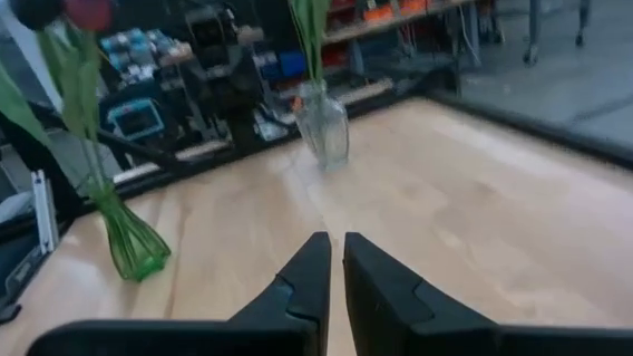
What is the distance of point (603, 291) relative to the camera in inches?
10.52

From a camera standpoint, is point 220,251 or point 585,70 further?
point 585,70

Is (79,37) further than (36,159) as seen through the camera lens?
No

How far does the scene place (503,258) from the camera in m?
0.320

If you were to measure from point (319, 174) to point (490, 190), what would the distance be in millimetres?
247

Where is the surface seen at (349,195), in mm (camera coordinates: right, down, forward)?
(43, 24, 482)

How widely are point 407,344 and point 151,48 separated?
2981mm

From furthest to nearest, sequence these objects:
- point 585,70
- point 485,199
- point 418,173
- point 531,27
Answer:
point 531,27 > point 585,70 > point 418,173 > point 485,199

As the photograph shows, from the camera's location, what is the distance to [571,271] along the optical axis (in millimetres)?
289

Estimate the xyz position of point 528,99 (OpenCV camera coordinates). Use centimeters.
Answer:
(159.4, -58.6, 274.9)

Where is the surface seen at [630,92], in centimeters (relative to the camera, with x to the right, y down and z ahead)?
(208.0, -56.9, 244.7)

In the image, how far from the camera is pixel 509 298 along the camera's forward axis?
0.926 ft

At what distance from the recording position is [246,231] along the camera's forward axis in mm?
469

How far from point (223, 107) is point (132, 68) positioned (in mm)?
2255

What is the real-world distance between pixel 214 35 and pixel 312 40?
15.0 cm

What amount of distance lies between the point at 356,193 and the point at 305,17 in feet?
0.786

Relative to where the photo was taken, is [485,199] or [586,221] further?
[485,199]

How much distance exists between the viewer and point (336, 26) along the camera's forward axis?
10.700ft

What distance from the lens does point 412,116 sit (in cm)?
67.6

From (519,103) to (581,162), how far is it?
8.781 feet

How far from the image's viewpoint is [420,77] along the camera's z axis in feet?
2.471

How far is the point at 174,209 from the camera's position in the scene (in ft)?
1.951

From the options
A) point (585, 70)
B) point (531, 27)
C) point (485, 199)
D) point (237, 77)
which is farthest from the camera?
point (531, 27)
